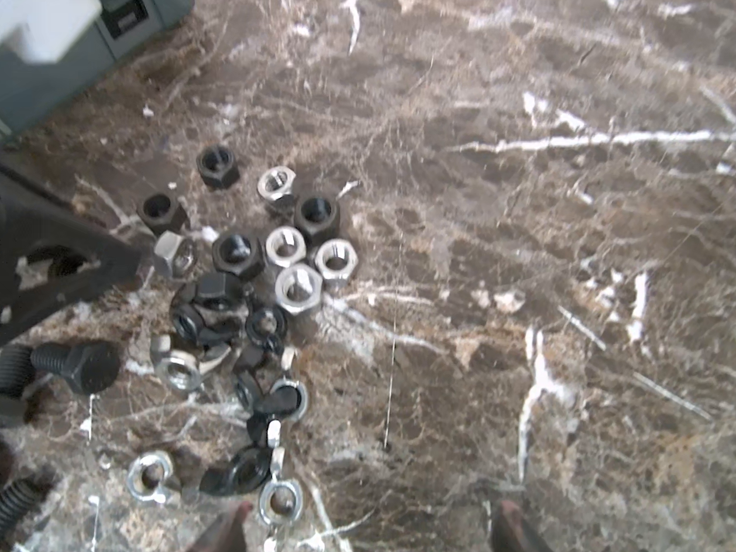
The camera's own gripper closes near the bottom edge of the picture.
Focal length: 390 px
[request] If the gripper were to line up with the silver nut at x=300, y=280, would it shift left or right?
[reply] left
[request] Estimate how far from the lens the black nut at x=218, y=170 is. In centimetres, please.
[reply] 22.0
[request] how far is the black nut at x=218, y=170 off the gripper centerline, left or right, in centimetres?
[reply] left by 8.5
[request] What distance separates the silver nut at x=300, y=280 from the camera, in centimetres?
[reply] 21.0
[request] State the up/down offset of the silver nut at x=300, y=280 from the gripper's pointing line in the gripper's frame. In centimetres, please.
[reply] up by 0.5
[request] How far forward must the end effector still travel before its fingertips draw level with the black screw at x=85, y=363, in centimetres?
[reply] 8.2
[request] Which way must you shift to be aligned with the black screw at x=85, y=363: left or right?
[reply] left
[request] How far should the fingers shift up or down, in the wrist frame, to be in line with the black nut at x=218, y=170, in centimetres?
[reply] up by 5.2
